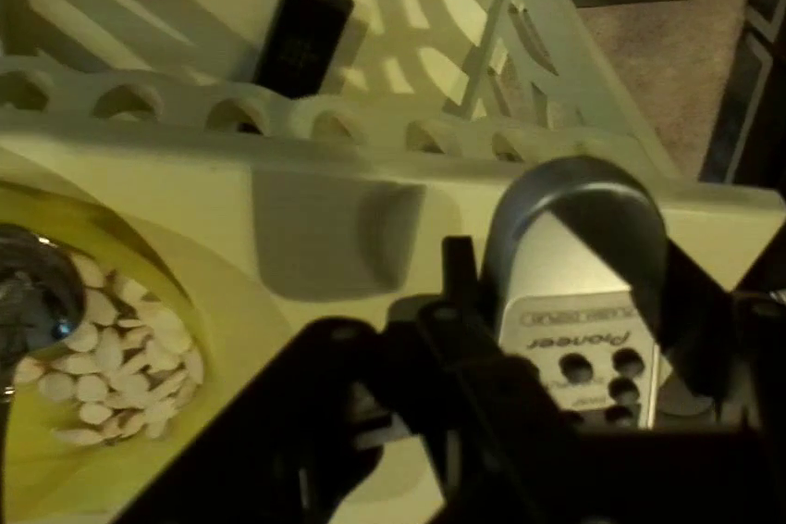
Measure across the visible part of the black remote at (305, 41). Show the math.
Real size ≈ 5.2 cm
Endpoints: (271, 27), (334, 53)
Apparent size = √((334 − 271)² + (53 − 27)²) = 68 px
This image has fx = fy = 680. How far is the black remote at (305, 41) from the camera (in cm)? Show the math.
Distance from the camera = focal length × real size ÷ apparent size = 680 × 5.2 ÷ 68 = 52.0 cm
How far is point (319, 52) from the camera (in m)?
0.544
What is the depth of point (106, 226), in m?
0.218
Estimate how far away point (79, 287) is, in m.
0.221
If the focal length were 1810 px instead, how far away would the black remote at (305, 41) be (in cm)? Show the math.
Distance from the camera = focal length × real size ÷ apparent size = 1810 × 5.2 ÷ 68 = 138.4 cm
